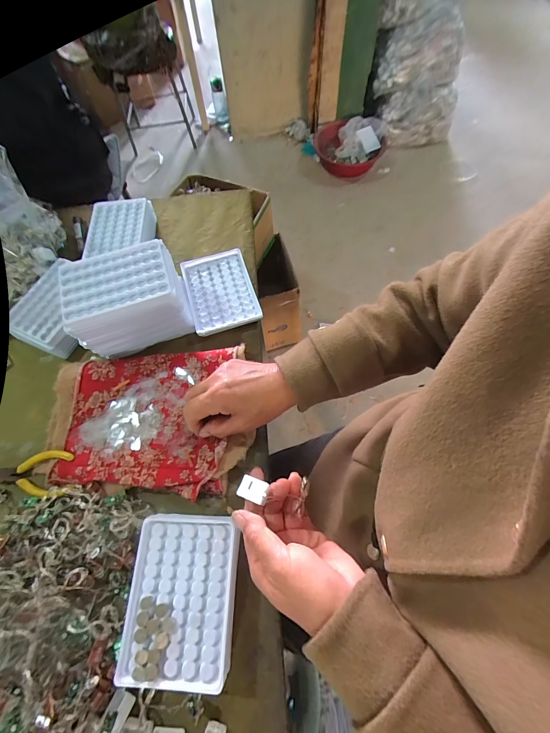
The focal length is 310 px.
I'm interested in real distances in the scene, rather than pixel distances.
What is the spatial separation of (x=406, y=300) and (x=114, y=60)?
184.5 centimetres

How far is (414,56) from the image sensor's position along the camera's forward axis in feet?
4.177

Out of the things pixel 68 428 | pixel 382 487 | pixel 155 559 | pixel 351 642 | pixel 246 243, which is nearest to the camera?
pixel 351 642

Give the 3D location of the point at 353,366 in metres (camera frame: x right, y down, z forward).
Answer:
(0.080, 0.000, 0.314)

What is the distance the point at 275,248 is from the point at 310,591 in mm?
972

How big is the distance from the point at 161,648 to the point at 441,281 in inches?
16.57

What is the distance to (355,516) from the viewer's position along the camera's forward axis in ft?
1.175

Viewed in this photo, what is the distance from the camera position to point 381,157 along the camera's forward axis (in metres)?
1.501

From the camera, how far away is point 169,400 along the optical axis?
37.9 cm

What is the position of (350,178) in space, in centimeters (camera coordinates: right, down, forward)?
(38.2, -94.9, 154.2)

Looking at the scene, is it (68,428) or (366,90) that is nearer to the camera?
(68,428)

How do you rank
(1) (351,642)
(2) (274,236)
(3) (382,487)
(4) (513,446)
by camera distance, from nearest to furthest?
(4) (513,446) → (1) (351,642) → (3) (382,487) → (2) (274,236)

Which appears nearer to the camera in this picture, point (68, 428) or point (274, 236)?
point (68, 428)

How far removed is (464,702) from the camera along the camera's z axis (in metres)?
0.179

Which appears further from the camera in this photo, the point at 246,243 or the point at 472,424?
the point at 246,243

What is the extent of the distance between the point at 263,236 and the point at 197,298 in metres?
0.619

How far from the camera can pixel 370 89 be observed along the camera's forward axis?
139.7cm

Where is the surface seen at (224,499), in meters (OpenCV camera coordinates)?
(-0.056, 0.148, 0.340)

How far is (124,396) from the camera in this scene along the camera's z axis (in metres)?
0.381

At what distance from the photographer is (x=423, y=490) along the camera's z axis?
21.2 cm

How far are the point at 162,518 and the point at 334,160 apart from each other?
1.751m

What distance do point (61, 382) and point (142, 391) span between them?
3.65 inches

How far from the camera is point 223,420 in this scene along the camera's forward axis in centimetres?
32.7
